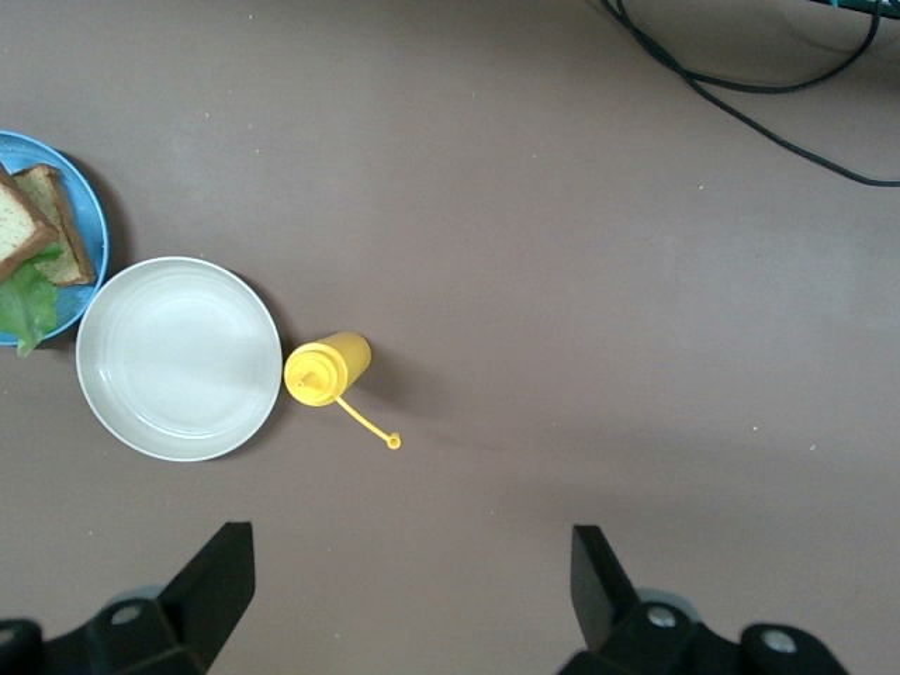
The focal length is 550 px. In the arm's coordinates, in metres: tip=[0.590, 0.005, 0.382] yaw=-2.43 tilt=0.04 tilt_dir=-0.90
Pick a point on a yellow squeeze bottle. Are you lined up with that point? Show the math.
Yellow squeeze bottle: pixel (319, 369)
Where the gripper would land: (438, 371)
Offset right in the image ≈ -0.084 m
Offset up in the image ≈ 0.022 m
Image right, in the arm's axes = (cos(yaw), sin(yaw)) = (cos(-2.43), sin(-2.43)) = (-0.757, -0.653)
Image up, in the arm's axes = (-sin(yaw), cos(yaw)) = (0.653, -0.757)
Move = offset right × image right + offset up × image up = -0.084 × (-0.757, -0.653) + 0.022 × (0.653, -0.757) = (0.078, 0.038) m
Goal = tip + move = (0.590, 0.005) + (0.078, 0.038) = (0.668, 0.043) m
Distance to move = √(0.078² + 0.038²) = 0.087 m
Lined up (within 0.02 m)? 0.087 ≥ 0.02, so no
